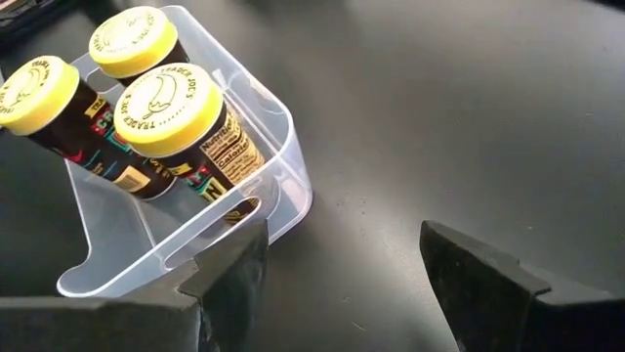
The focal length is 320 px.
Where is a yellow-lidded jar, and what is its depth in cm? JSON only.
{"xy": [177, 117], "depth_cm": 13.9}
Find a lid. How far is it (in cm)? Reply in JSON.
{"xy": [133, 39], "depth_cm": 17.8}
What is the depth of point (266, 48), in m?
0.335
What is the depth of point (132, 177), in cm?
23.5
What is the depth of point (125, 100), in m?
0.151
